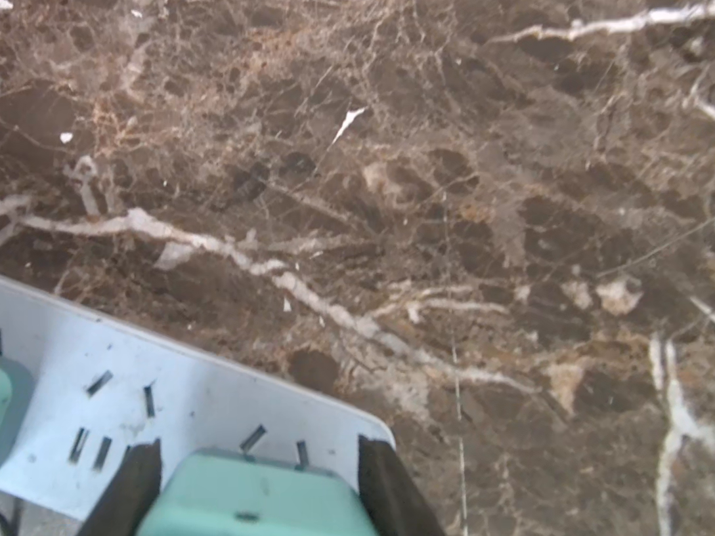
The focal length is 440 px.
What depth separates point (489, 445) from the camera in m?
0.16

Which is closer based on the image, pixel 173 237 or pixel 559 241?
pixel 173 237

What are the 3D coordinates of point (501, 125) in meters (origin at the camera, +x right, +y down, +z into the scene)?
(0.052, -0.051, 0.179)

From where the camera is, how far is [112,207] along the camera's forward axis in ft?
0.45

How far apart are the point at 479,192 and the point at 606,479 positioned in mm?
96

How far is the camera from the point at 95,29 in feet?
0.46

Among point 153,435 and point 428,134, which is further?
point 428,134

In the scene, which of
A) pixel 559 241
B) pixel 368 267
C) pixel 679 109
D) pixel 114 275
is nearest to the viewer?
pixel 114 275

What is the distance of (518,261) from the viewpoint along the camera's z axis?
0.17 meters

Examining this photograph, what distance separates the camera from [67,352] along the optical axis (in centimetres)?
11.2

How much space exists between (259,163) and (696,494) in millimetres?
176

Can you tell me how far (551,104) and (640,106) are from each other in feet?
0.12

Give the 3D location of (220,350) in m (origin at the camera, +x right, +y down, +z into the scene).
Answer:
(-0.045, 0.025, 0.142)

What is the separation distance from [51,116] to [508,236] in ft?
0.55

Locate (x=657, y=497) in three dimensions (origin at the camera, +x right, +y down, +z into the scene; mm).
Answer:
(93, 67, 177)

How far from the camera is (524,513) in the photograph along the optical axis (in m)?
0.16

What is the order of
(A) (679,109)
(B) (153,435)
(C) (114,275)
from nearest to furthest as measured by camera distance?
(B) (153,435), (C) (114,275), (A) (679,109)

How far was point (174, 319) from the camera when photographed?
13.9 centimetres

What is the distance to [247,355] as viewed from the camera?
14.4cm

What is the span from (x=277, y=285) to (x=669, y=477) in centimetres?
14.1

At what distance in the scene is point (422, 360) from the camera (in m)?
0.16

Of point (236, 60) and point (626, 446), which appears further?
point (626, 446)

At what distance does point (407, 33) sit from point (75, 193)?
0.450ft
